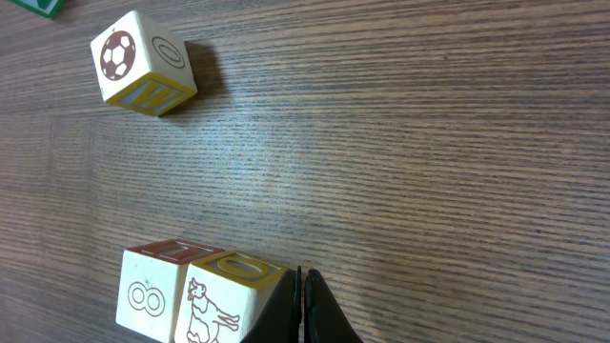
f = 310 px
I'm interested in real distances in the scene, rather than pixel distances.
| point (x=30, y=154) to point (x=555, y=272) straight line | 0.278 metres. |
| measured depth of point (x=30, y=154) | 0.198 metres. |
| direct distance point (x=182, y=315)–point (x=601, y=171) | 0.146 metres. |
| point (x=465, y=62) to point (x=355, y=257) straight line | 0.083 metres. |
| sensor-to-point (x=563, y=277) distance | 0.096 metres. |
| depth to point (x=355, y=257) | 0.120 metres. |
